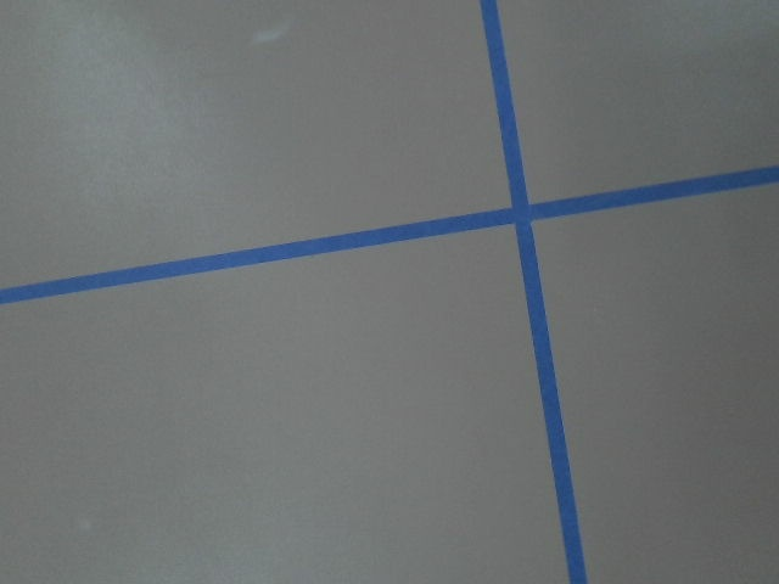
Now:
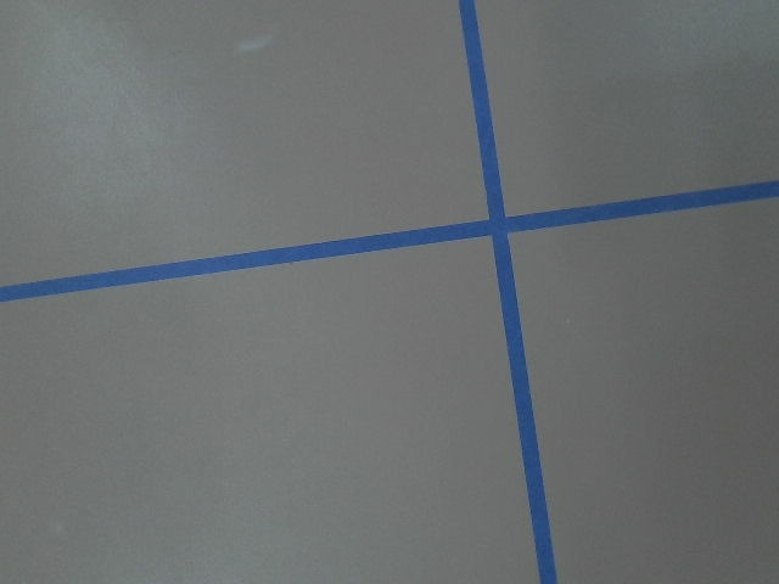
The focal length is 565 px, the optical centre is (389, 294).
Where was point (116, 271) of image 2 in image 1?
[137, 267]
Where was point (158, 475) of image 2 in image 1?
[183, 470]
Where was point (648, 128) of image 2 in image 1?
[675, 110]
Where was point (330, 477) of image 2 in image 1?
[354, 471]
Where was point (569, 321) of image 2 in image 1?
[595, 311]
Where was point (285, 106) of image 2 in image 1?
[303, 97]
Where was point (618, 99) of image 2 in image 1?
[644, 81]
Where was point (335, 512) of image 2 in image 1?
[360, 506]
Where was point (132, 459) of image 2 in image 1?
[156, 454]
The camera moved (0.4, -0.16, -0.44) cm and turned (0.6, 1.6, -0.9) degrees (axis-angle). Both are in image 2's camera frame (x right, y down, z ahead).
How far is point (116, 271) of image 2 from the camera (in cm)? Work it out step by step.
Same point in image 1: (137, 267)
Lens distortion: small
Corrected for the turn = (137, 267) rotated by (-0.6, -1.6, 0.9) degrees = (118, 268)
Parallax in y = 268 - 271 = -3 px, too small to triangulate
Estimated depth ≈ 36.7 cm
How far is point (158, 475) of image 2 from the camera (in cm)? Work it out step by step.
Same point in image 1: (183, 470)
Lens distortion: small
Corrected for the turn = (183, 470) rotated by (-0.6, -1.6, 0.9) degrees = (161, 475)
Parallax in x = 161 - 158 = 3 px, too small to triangulate
Estimated depth ≈ 36.0 cm
